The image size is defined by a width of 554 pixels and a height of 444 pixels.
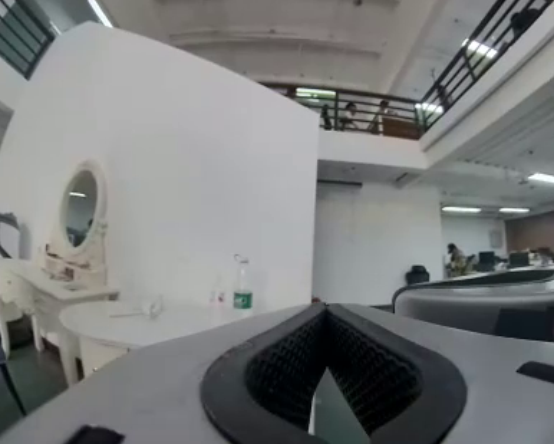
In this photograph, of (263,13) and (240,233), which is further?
(263,13)

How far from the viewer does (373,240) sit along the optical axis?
3.133 meters

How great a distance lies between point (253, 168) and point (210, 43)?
14.887ft

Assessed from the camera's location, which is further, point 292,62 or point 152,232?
point 292,62

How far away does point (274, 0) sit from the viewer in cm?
275.3

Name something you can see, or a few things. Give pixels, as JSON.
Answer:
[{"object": "oval mirror", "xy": [78, 207]}]

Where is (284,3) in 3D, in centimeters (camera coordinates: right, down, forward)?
(-4.7, -384.7, 278.1)

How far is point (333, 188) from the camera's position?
329.5 cm

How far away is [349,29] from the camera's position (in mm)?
3046

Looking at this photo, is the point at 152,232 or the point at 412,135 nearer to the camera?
the point at 152,232

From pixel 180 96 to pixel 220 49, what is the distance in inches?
154.96

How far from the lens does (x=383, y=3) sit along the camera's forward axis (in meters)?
2.328

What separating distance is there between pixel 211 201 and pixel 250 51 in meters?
4.486

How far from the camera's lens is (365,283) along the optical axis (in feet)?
10.125

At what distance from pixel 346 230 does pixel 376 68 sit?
3.752 metres

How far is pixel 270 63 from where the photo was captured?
422.8cm

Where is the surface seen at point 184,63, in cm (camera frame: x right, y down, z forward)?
(-74.0, -114.3, 135.7)

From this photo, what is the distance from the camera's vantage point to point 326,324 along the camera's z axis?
10.1 cm
